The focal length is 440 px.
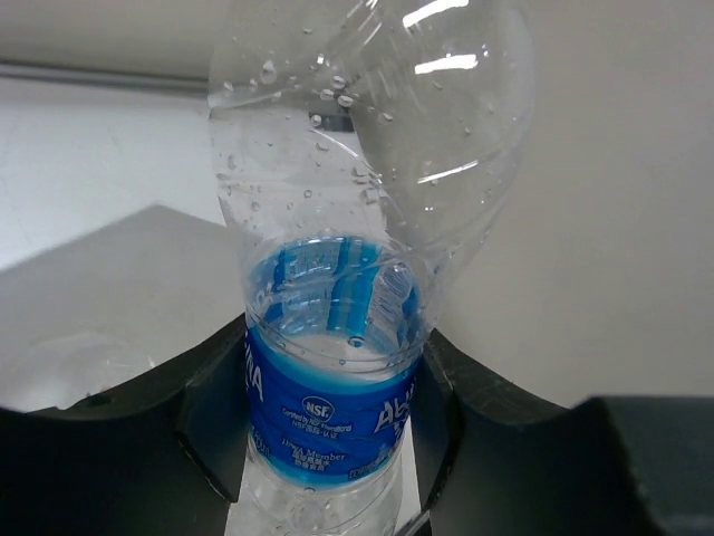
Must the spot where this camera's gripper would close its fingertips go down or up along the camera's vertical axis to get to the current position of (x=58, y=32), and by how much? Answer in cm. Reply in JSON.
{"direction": "up", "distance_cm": 27.1}

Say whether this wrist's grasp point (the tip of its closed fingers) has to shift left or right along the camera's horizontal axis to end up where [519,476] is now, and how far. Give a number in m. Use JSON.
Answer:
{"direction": "right", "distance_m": 0.026}

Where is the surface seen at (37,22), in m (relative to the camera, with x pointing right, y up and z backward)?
(-0.316, 0.253, -0.440)

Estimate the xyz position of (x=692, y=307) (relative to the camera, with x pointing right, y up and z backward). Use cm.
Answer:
(45.9, -4.7, -57.8)

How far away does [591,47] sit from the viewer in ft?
1.937

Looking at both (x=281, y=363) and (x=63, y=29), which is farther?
(x=63, y=29)

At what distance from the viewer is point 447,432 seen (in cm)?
7.5

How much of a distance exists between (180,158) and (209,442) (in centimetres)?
56.4

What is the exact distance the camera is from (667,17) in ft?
1.741

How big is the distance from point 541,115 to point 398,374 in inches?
26.26

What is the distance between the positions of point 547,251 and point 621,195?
0.133 metres

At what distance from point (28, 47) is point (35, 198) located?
0.163 metres

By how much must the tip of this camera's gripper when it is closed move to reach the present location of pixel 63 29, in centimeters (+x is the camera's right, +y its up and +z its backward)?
(-29.7, 27.3, -30.9)

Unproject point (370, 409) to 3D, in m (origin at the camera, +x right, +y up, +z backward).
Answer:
(0.005, -0.032, -0.104)

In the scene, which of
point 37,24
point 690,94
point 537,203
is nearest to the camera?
point 37,24

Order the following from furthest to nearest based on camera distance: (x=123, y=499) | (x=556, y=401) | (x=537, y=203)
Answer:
(x=556, y=401) > (x=537, y=203) > (x=123, y=499)

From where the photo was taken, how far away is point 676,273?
22.94 inches

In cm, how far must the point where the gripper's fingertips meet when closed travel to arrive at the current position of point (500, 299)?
68.1

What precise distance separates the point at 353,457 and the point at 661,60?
2.173 ft

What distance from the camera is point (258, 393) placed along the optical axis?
111 mm

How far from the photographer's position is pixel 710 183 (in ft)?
1.765

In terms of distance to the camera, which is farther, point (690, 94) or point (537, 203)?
point (537, 203)

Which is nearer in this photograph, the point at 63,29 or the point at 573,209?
the point at 63,29

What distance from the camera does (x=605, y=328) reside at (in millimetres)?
662

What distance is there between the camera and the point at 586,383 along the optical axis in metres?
0.702

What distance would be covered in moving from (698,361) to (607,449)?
0.724m

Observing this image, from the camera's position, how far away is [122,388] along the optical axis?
83 millimetres
